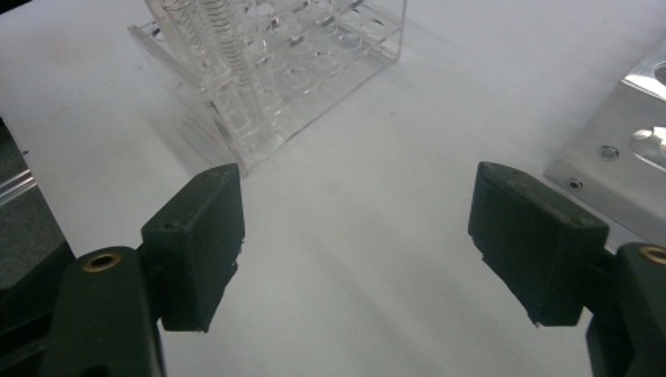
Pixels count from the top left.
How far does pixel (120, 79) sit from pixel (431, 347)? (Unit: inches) Approximately 11.9 inches.
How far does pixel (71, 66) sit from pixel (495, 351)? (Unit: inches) Approximately 14.9 inches.
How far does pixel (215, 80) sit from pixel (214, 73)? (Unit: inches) Approximately 0.2 inches.
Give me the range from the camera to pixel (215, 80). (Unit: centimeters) The depth is 16.8 centimeters.
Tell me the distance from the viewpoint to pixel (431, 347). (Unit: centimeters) 16.1 centimeters from the camera.
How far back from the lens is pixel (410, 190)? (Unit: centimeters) 20.6 centimeters.
